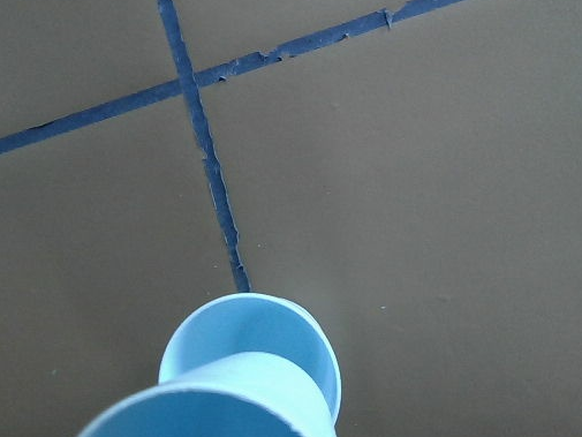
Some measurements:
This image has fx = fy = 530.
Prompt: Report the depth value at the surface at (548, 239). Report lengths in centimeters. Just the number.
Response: 29.4

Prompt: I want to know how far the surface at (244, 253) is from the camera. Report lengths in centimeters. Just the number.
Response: 31.3

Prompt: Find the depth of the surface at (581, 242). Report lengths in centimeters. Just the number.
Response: 29.1

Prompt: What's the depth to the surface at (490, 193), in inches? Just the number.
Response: 11.7

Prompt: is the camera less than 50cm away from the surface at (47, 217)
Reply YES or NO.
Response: YES

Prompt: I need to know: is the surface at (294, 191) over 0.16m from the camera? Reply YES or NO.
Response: YES

